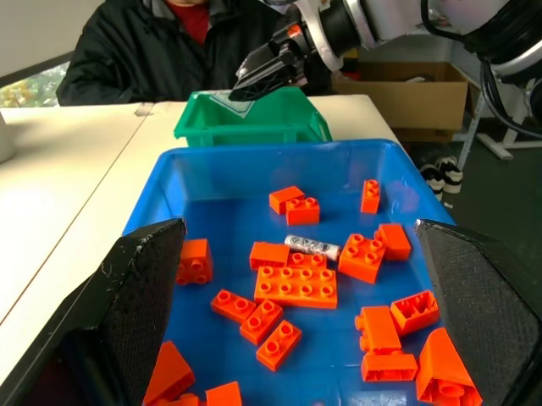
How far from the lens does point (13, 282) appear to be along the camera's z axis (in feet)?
0.936

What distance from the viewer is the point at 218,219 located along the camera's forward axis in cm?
33.5

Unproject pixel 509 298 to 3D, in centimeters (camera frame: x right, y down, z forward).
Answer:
(4.5, 1.7, 6.2)

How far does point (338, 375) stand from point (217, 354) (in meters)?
0.079

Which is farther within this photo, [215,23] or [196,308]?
[215,23]

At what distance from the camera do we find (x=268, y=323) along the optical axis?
228 millimetres

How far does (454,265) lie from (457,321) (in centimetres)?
1.4

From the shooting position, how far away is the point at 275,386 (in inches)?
7.98

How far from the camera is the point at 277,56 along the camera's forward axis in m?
0.321

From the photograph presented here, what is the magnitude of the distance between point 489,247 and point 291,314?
0.188m

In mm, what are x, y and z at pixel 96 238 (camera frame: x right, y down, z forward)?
(-170, 33, 326)

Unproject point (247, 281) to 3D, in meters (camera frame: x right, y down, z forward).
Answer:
(-0.018, 0.061, 0.269)

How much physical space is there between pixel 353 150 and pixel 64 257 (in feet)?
0.970

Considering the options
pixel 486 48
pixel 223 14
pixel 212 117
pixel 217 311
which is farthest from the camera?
pixel 223 14

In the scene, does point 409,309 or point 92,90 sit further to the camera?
point 92,90

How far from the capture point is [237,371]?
210mm

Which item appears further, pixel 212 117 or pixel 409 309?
pixel 212 117

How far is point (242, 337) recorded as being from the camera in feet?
0.752

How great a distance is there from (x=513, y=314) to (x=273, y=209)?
0.283 meters

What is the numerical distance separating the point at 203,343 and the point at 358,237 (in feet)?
0.476

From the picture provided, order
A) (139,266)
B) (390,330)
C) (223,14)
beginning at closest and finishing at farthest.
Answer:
1. (139,266)
2. (390,330)
3. (223,14)

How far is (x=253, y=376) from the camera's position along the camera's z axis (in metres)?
0.208

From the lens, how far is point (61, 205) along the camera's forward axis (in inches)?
14.78
